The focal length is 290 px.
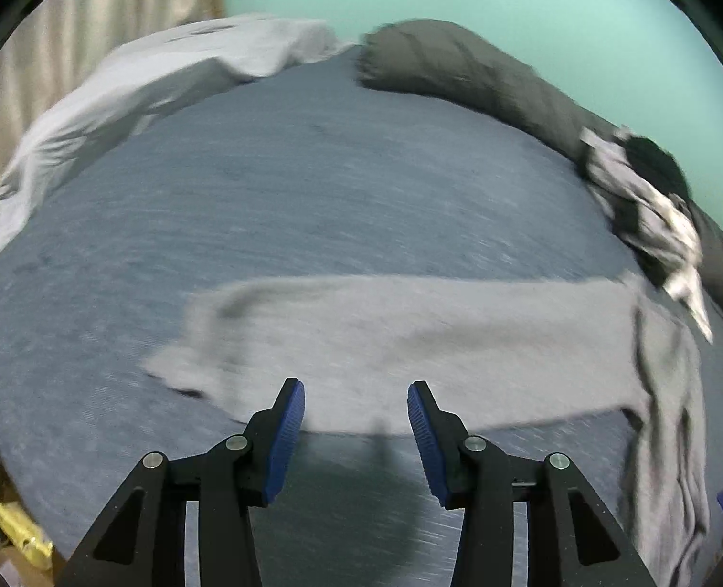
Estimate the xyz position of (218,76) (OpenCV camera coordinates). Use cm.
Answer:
(-35.7, -56.0, 53.3)

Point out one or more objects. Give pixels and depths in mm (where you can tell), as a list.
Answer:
- blue-grey sheet (306, 197): 335 mm
- turquoise wall (546, 24)
- rolled dark grey comforter (472, 73): 548 mm

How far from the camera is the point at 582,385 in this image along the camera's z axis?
0.243 meters

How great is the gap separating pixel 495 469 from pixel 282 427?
0.216 feet

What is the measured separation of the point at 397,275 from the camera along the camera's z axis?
11.55 inches

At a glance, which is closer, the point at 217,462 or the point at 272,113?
the point at 217,462

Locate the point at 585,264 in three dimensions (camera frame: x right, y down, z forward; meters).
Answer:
(0.372, -0.053, 0.386)

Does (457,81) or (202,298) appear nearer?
(202,298)

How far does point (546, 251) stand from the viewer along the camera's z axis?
1.237 ft

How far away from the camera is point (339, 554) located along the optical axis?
0.146m

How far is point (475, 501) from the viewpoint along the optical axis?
5.2 centimetres

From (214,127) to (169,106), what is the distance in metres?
0.200

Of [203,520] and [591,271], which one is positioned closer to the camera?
[203,520]

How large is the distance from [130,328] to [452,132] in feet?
2.089

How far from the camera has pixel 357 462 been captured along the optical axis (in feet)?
0.620

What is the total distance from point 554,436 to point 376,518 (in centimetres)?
19.4

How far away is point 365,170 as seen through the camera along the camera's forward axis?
0.392m

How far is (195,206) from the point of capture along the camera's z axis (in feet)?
0.977
